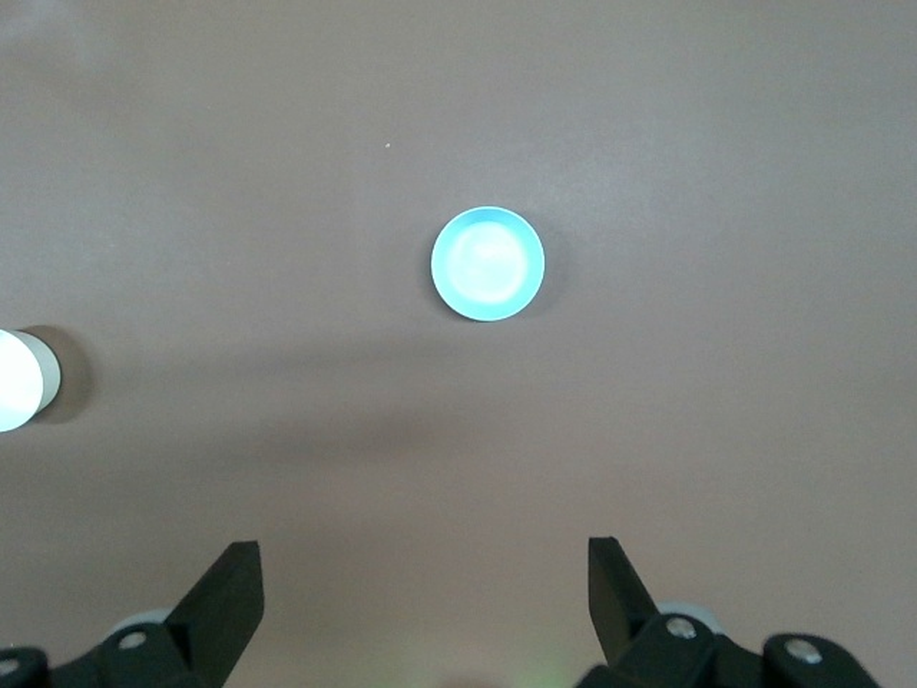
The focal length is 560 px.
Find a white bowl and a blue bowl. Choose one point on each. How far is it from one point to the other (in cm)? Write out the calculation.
White bowl: pixel (22, 380), depth ≈ 60.6 cm
Blue bowl: pixel (487, 264), depth ≈ 62.8 cm
Difference across the image ≈ 53.1 cm
Depth difference = 62.8 - 60.6 = 2.2 cm
Distance = sqrt(difference across the image^2 + depth difference^2) = sqrt(53.1^2 + 2.2^2) = 53.1 cm
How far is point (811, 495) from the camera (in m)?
0.668
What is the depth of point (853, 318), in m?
0.634
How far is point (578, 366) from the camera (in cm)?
65.1
